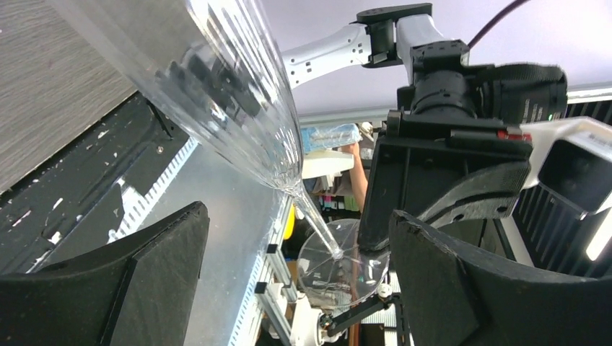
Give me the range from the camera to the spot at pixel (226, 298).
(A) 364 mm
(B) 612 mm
B
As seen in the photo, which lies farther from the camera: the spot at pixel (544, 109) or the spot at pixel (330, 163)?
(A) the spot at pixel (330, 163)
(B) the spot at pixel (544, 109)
A
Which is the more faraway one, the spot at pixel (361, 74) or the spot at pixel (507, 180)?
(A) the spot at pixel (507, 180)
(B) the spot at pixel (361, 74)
B
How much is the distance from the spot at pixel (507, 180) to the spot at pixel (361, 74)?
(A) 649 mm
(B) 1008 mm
A
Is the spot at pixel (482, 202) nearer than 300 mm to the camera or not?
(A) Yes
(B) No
A
